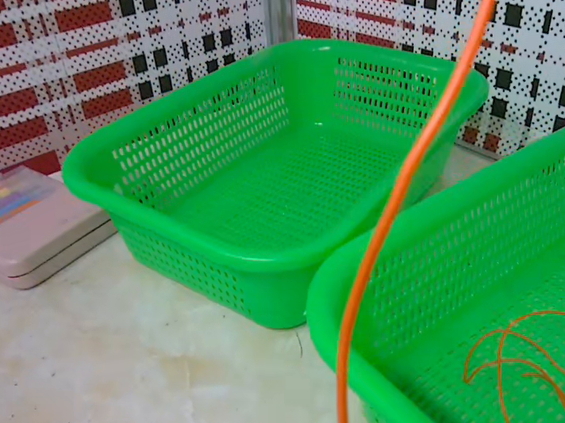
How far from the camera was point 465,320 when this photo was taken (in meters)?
0.402

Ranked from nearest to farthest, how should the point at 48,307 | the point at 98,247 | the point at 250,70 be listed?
the point at 48,307
the point at 98,247
the point at 250,70

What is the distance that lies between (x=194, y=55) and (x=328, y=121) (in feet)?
0.780

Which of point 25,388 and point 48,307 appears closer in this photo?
point 25,388

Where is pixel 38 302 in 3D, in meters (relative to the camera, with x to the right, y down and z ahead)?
(-0.207, 0.075, 0.464)

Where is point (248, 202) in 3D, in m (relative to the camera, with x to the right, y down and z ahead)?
(-0.033, -0.007, 0.563)

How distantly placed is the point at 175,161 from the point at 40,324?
7.73 inches

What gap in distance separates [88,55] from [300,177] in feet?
1.033

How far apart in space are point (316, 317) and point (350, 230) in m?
0.081

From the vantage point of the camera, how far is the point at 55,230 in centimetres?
49.3

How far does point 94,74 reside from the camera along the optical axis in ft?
2.338

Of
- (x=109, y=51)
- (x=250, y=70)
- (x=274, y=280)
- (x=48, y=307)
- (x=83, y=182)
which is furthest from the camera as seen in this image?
(x=109, y=51)

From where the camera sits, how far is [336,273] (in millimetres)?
318

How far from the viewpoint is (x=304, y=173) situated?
0.604 metres

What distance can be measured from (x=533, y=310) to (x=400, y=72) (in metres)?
0.307

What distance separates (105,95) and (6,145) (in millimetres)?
134

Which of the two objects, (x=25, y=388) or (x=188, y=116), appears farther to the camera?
(x=188, y=116)

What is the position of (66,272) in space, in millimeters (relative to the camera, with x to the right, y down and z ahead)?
(-194, 54, 494)

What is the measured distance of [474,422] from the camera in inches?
13.05

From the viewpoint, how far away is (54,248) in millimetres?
484

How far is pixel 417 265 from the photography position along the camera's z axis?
366 millimetres

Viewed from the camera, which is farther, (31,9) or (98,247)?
(31,9)

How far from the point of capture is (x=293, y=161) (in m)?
0.622
